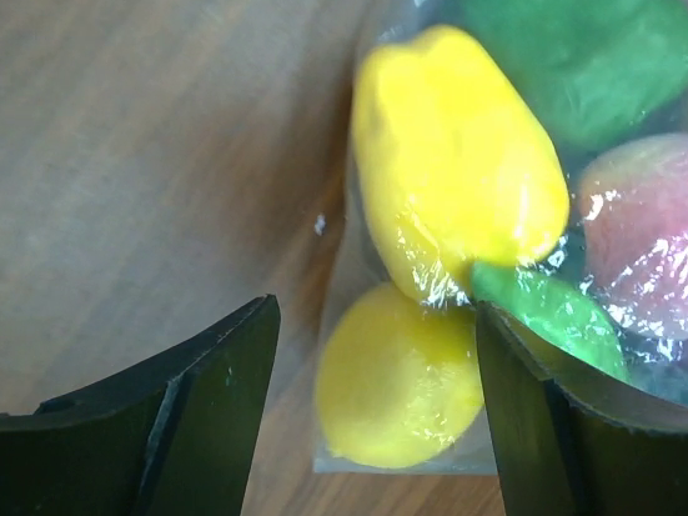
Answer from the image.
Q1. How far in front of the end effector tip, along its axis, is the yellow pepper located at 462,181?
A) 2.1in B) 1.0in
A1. B) 1.0in

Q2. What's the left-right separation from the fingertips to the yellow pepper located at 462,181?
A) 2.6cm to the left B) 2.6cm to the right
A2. B) 2.6cm to the right

